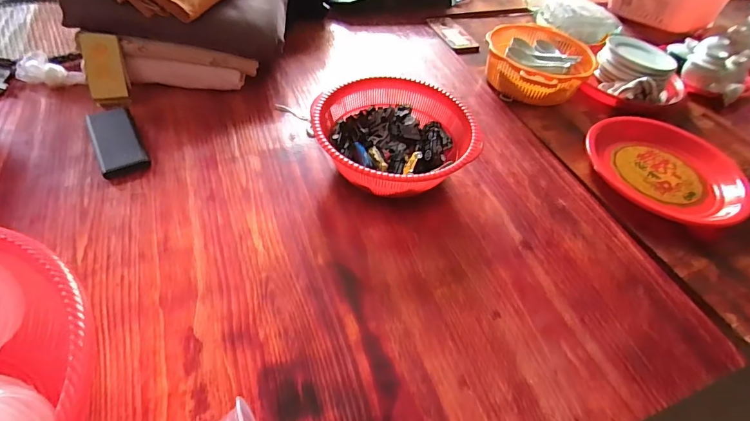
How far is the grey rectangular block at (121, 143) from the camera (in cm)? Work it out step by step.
Endpoints: (105, 110), (126, 175)
True span ≈ 10.5 cm
Span in pixels = √((126 − 105)² + (175 − 110)²) = 68 px
Focal length ≈ 400 px
Depth = focal length × true span ÷ span in pixels = 400 × 10.5 ÷ 68 = 61.8 cm
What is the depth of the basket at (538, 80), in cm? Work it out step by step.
Endpoints: (485, 65), (596, 65)
True span ≈ 23.2 cm
Span in pixels = 596 − 485 = 111 px
Depth = focal length × true span ÷ span in pixels = 400 × 23.2 ÷ 111 = 83.6 cm
